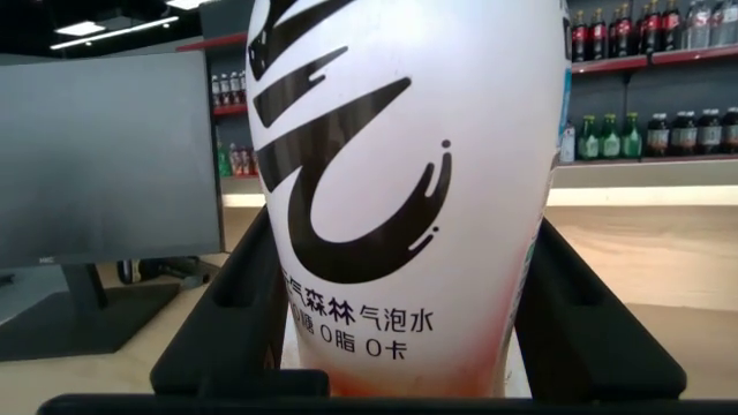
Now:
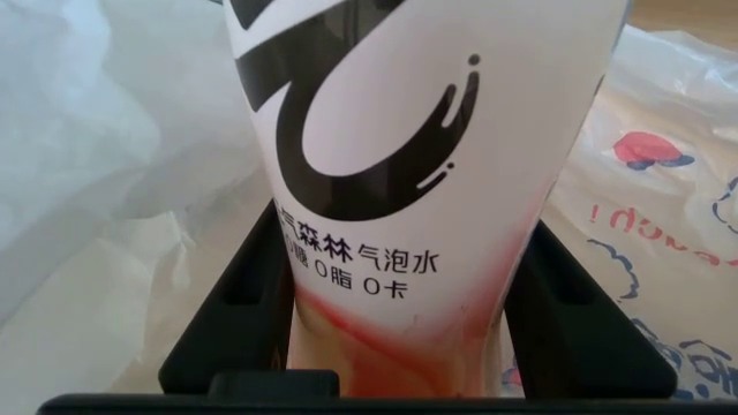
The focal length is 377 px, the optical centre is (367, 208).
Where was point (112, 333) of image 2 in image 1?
out of view
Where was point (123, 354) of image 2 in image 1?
out of view
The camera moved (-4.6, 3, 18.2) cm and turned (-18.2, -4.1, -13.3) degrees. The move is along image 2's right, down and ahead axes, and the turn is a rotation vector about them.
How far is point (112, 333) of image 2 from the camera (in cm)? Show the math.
Match in image 1: out of view, so can't triangulate
Depth by eye: about 17.5 cm
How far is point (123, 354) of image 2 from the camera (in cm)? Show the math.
Match in image 1: out of view, so can't triangulate
Depth by eye: about 17.0 cm
